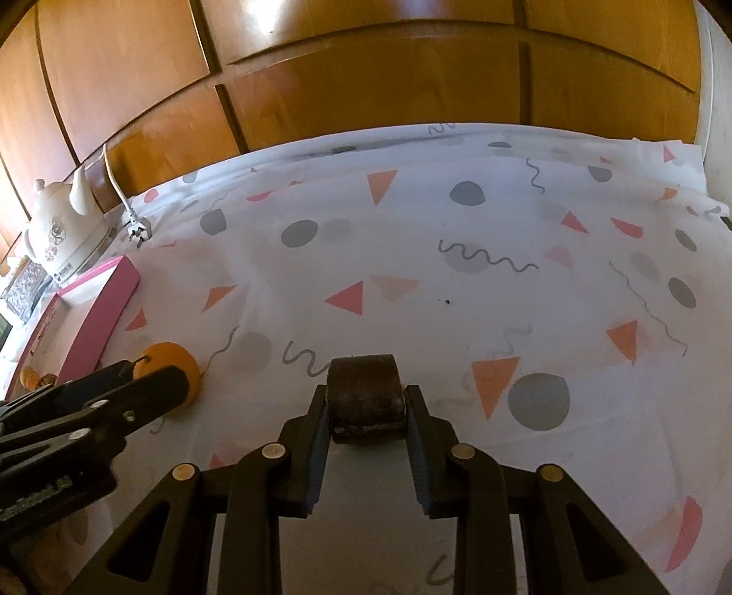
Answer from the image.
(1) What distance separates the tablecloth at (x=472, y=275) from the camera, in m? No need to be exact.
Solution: around 0.17m
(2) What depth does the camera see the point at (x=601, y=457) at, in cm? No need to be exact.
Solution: around 9cm
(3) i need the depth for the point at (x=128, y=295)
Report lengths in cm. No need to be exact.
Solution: around 22cm
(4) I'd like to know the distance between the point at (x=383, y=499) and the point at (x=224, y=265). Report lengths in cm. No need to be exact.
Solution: around 20cm
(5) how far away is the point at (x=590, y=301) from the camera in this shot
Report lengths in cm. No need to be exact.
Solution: around 14cm
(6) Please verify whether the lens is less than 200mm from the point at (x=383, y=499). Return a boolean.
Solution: true
